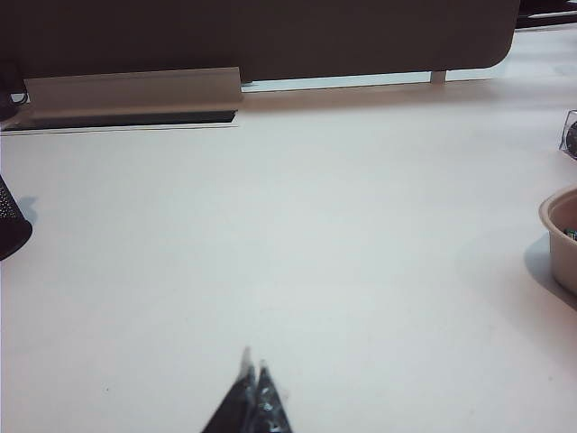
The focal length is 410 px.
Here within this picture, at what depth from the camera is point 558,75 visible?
26.06 inches

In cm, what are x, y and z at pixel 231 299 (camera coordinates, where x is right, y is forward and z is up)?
(-4.6, 30.0, -6.2)

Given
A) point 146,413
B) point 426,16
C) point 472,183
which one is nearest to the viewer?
point 146,413

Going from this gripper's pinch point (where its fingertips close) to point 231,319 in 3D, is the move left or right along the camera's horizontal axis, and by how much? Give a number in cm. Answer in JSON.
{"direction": "left", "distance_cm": 3.4}

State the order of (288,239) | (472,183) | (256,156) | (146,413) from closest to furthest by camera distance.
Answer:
(146,413) < (288,239) < (472,183) < (256,156)

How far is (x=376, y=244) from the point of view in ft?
1.12

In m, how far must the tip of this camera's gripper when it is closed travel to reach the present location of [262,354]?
0.17

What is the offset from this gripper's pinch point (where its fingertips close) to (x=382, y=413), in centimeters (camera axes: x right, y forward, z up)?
(5.7, 12.5, -6.9)

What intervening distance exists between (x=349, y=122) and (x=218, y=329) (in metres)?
0.38

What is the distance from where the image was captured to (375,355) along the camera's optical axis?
0.25m

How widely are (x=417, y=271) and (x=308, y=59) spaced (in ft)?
1.51

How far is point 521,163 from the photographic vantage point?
433 mm

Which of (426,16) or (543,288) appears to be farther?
(426,16)

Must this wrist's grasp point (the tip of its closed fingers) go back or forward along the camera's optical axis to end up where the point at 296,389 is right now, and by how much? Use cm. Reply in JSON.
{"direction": "forward", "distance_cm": 14.1}

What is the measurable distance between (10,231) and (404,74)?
603 mm

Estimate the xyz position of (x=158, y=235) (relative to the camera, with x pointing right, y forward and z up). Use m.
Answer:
(-0.124, 0.376, -0.019)

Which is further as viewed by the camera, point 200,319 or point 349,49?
point 349,49

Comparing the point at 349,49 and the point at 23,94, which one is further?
the point at 23,94

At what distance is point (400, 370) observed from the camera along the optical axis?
242mm

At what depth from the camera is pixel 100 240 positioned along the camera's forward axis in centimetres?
37.6

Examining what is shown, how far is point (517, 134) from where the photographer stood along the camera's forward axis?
492 mm

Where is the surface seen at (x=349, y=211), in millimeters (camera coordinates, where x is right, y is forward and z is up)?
(52, 384, 3)

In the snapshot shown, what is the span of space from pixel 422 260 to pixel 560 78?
523mm

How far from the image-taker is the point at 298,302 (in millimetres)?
293

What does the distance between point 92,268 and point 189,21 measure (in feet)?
1.49

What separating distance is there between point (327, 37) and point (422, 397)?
558mm

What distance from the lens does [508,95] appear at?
60.5 centimetres
